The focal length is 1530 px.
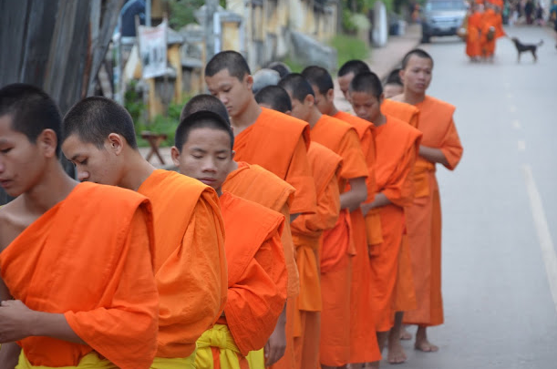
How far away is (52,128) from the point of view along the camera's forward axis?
4.53m

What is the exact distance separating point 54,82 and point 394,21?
56.9m

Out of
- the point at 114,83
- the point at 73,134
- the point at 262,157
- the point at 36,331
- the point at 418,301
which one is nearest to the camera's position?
the point at 36,331

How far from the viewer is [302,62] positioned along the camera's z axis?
38967 millimetres

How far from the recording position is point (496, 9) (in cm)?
6483

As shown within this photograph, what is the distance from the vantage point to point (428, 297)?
11.5 meters

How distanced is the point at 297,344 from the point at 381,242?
7.83ft

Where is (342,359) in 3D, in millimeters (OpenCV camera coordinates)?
(394, 1080, 9453)

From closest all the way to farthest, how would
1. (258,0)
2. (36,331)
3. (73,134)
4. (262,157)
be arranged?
(36,331)
(73,134)
(262,157)
(258,0)

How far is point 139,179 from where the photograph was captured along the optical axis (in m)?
5.39

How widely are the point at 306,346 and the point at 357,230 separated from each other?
1.60m

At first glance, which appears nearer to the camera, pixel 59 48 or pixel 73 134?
pixel 73 134

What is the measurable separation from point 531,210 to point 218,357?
13.4m

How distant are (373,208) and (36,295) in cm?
626

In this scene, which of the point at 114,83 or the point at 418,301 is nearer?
the point at 418,301

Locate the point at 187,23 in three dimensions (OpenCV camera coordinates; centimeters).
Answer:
(-193, -342, 3243)

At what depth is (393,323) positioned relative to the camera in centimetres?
1091

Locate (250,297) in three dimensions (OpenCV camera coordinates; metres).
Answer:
(-0.11, 0.44, 5.94)

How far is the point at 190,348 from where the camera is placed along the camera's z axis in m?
5.30

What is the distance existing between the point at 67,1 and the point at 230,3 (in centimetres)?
2220

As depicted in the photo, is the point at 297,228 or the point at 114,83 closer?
the point at 297,228

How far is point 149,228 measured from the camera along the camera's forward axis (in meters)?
4.57

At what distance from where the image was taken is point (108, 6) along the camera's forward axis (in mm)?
9820
